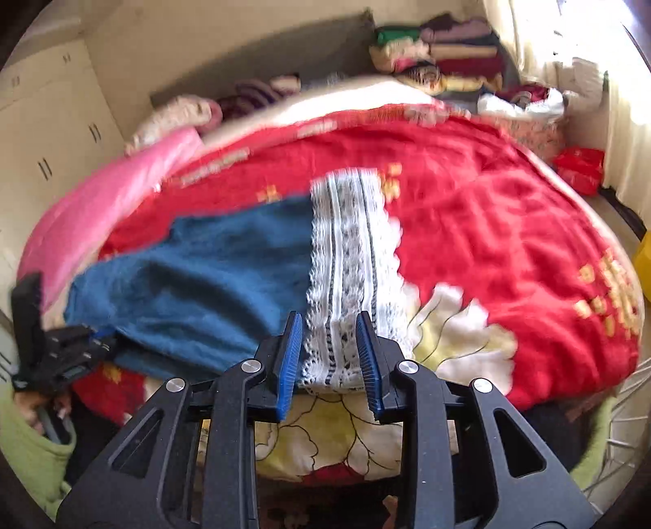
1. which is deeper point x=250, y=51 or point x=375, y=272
point x=250, y=51
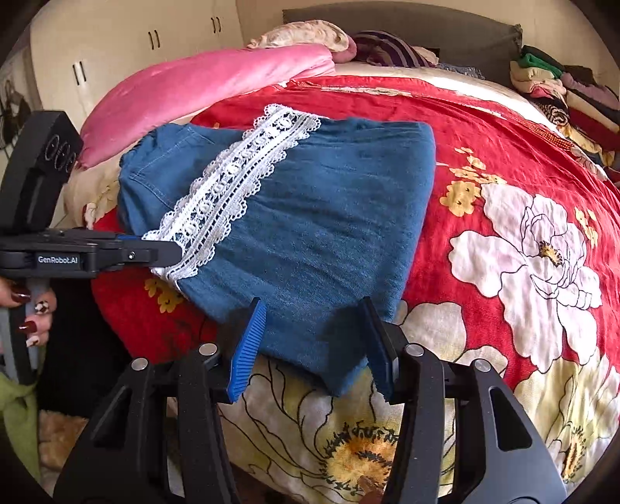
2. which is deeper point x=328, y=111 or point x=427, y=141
point x=328, y=111
